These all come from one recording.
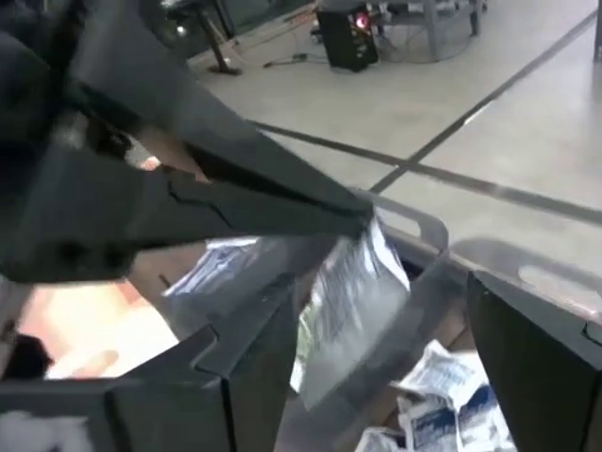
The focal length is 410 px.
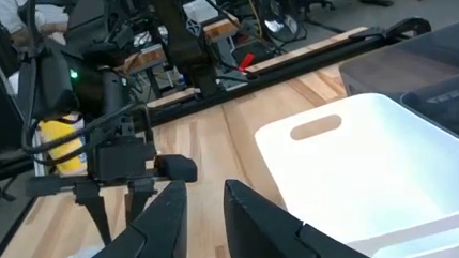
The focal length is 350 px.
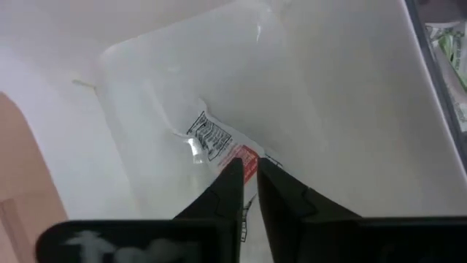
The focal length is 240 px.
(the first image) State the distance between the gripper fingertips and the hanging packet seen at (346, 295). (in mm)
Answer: around 13 mm
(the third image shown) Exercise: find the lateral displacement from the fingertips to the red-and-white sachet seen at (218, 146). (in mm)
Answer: left by 19 mm
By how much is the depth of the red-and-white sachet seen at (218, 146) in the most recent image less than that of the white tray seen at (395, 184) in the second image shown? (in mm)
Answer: 202 mm
